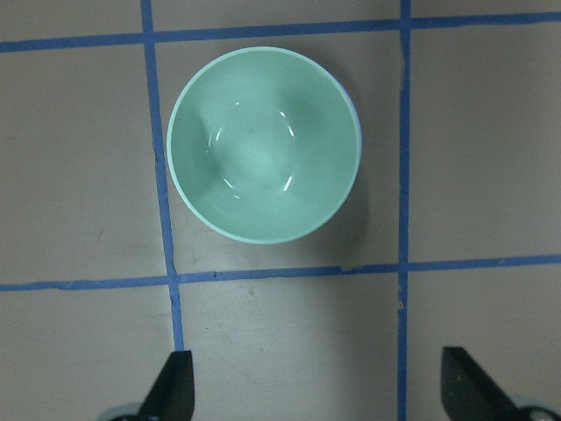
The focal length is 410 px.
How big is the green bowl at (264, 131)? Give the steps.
Actual span ≈ 15.6 cm
Opposite edges: (220, 232), (307, 58)
Span in pixels = √((307 − 220)² + (232 − 58)²) = 195 px
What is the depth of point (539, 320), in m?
0.434
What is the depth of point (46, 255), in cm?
42.2
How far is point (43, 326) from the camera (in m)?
0.435
